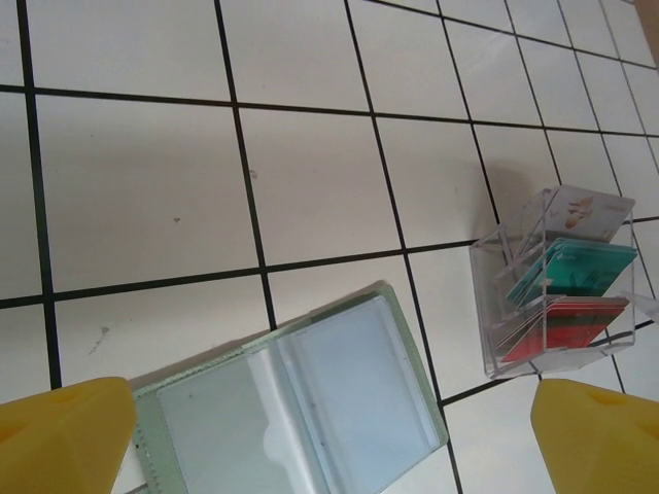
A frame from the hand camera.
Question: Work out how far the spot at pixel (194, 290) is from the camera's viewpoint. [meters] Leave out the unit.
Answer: 0.205

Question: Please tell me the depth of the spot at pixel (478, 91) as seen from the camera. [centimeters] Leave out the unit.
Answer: 34.9

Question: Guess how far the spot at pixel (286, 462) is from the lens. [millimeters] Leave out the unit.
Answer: 201

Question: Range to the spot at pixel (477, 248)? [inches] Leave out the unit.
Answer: 11.8

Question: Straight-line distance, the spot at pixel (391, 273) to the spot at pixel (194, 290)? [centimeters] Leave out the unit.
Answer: 12.3

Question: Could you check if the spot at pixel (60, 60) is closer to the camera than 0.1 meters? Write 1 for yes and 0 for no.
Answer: 0

